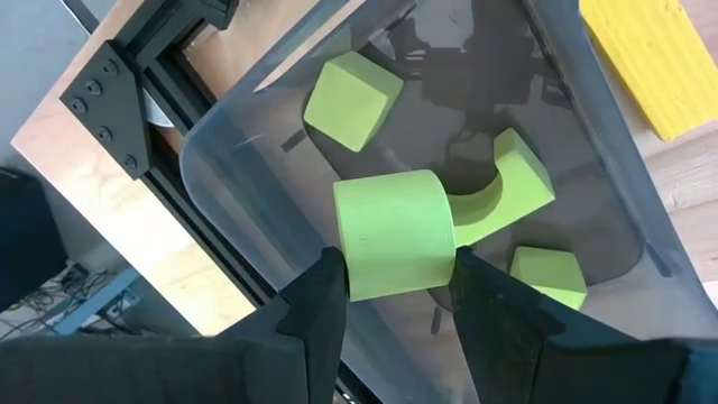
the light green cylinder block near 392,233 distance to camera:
9.5 cm
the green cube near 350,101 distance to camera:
15.0 cm
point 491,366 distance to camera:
7.3 cm
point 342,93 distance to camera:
14.9 cm
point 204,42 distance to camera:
19.0 cm
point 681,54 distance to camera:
13.1 cm
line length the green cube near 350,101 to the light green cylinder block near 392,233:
7.6 cm
